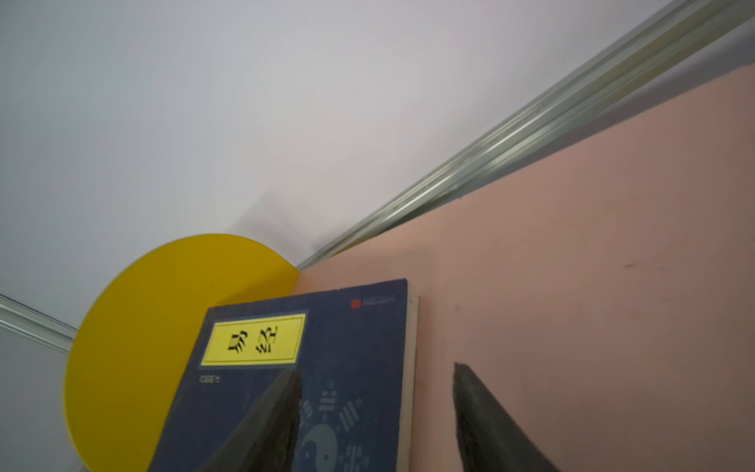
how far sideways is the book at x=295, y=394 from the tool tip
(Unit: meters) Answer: 0.026 meters to the left.
